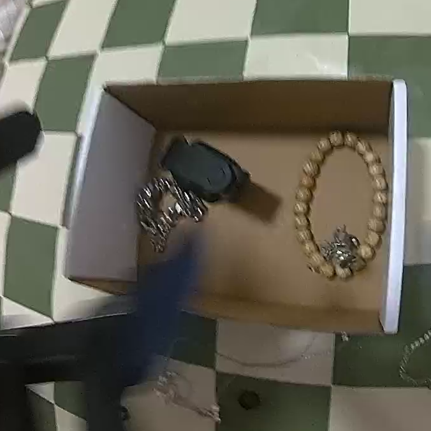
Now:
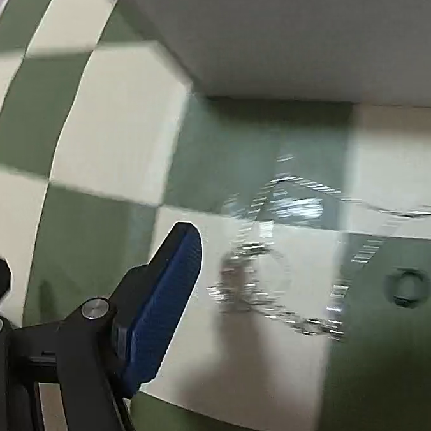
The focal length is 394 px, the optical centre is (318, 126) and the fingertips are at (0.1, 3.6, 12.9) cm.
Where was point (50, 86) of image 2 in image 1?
[36, 249]
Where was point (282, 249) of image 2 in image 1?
[185, 375]
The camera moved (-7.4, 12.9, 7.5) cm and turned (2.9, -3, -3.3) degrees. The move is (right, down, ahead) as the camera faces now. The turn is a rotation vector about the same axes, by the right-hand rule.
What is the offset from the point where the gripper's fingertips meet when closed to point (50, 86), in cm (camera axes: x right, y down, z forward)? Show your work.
Same point in image 1: (36, 249)
Lens distortion: too large to triangulate
Estimated depth ≈ 19.2 cm
Right of the camera ≈ -15.8 cm
Down from the camera ≈ -2.4 cm
Offset = (right, down, depth) − fingertips = (-15.8, -2.4, 19.2) − (0.1, 3.6, 12.9) = (-15.9, -6.0, 6.3) cm
If I closed now, would that point be between the fingertips? no
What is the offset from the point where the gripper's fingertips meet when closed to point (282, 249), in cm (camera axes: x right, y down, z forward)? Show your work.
Same point in image 1: (185, 375)
Lens distortion: too large to triangulate
Estimated depth ≈ 13.6 cm
Right of the camera ≈ -1.3 cm
Down from the camera ≈ 4.4 cm
Offset = (right, down, depth) − fingertips = (-1.3, 4.4, 13.6) − (0.1, 3.6, 12.9) = (-1.4, 0.8, 0.7) cm
If I closed now, would that point be between the fingertips? yes
